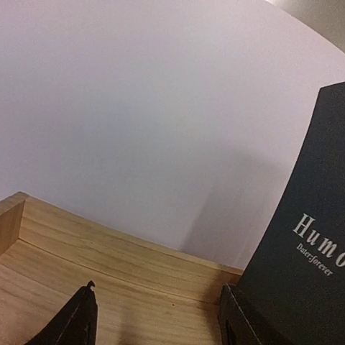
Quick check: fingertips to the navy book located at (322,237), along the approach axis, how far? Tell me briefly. Still 52 mm.
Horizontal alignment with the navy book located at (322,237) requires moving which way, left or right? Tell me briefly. Right, that's it.
